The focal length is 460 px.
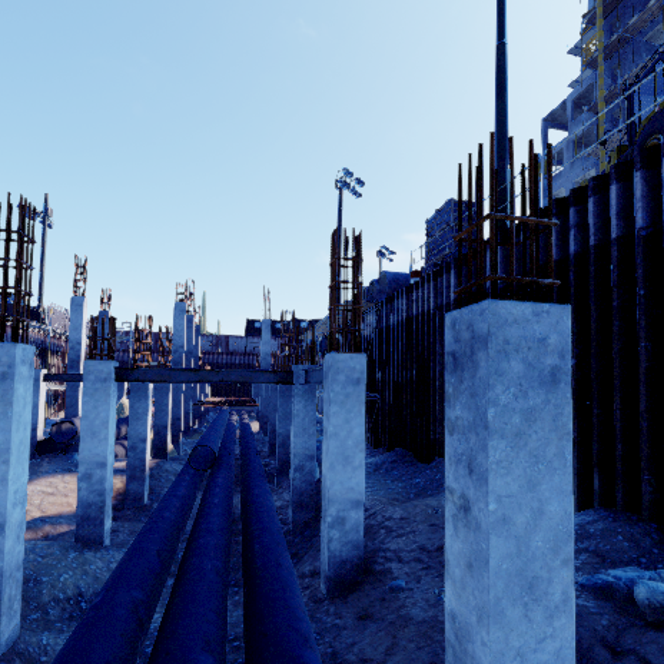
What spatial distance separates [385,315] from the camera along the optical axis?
63.8ft

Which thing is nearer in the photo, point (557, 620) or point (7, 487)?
point (557, 620)

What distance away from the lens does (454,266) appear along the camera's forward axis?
13157 millimetres

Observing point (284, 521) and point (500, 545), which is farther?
point (284, 521)

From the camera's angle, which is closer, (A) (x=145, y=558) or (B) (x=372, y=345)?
(A) (x=145, y=558)

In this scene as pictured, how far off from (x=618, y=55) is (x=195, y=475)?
43369 millimetres

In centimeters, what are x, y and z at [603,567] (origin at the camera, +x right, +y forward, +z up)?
(353, 546, -306)

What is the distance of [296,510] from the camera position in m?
12.1

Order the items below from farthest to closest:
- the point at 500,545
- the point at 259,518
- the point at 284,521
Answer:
the point at 284,521 → the point at 259,518 → the point at 500,545

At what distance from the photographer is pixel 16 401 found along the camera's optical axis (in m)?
6.79

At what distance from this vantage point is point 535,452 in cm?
270

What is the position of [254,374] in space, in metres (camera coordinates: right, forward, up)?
(-2.04, 12.54, -1.18)

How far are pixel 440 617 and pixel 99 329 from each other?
29825 mm

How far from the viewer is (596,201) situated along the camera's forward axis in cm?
777

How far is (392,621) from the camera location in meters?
5.76

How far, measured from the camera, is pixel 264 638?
412cm

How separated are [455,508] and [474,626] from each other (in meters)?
0.70

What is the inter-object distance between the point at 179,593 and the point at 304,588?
4016mm

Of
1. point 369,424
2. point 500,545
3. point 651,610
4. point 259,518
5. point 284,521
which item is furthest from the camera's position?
point 369,424

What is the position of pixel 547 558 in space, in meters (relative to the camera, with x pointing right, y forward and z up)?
(1.33, 2.63, -1.40)

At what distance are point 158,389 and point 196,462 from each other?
9164 millimetres

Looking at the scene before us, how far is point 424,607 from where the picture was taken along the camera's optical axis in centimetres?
578

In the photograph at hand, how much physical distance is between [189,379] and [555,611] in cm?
1084
